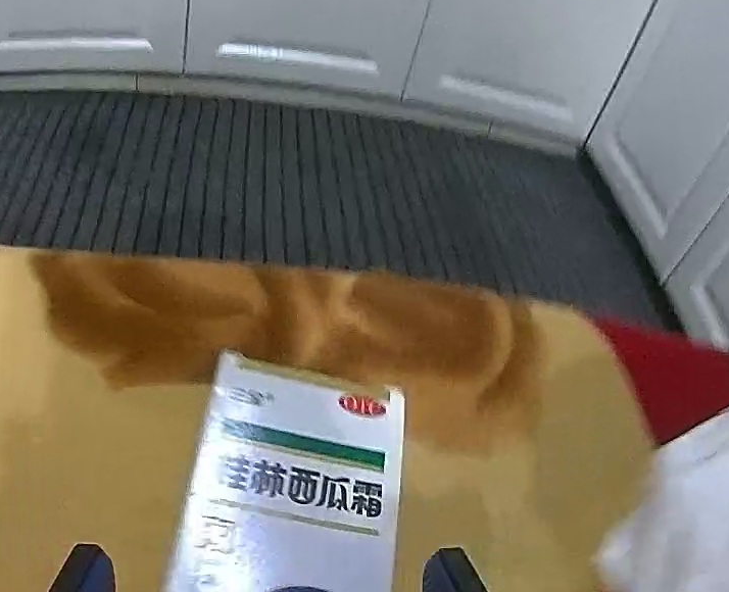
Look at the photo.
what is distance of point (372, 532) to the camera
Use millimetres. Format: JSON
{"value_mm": 135}
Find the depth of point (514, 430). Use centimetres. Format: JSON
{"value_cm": 20.2}
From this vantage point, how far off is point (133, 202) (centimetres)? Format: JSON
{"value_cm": 98.0}
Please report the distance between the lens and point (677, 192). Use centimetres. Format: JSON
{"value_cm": 111.2}
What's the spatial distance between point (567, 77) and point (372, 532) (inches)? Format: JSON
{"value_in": 53.7}
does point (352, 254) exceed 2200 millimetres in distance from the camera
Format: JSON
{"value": false}
